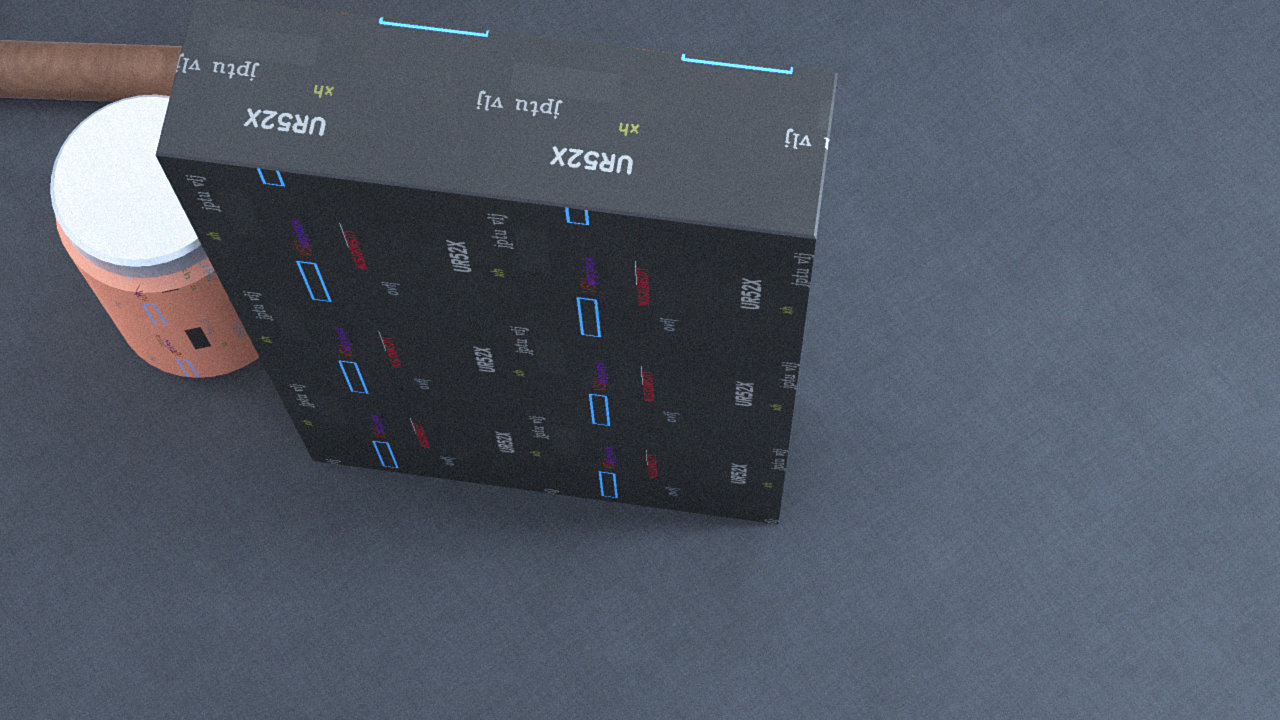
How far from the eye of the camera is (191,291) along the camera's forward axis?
33.13 inches

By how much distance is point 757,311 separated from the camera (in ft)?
2.257

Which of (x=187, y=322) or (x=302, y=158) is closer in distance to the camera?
(x=302, y=158)

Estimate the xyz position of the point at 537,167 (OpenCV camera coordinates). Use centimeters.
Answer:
(-2.9, -5.5, 63.9)

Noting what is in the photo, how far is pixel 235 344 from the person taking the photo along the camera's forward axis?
0.901m

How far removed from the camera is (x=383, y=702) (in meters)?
0.878

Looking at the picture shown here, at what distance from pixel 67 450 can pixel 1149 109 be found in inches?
18.97

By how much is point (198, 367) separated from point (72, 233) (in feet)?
0.347

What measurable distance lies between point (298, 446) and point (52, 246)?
14.3 cm

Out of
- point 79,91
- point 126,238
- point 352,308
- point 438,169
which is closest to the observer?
point 438,169

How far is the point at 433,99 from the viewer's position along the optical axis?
0.648 metres

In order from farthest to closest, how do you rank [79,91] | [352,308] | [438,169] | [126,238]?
1. [79,91]
2. [126,238]
3. [352,308]
4. [438,169]

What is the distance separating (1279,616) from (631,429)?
27.7 cm

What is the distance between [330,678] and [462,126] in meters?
0.315

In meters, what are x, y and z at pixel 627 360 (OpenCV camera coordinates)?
(-0.004, 0.000, 0.746)

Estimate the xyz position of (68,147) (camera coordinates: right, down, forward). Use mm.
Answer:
(-215, -80, 834)

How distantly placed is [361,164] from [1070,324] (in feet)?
1.280

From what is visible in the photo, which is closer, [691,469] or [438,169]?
[438,169]

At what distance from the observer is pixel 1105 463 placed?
2.975ft

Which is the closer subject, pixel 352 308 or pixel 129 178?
pixel 352 308

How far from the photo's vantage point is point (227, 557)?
901mm

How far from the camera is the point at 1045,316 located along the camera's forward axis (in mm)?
930

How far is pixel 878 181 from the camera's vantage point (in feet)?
3.127
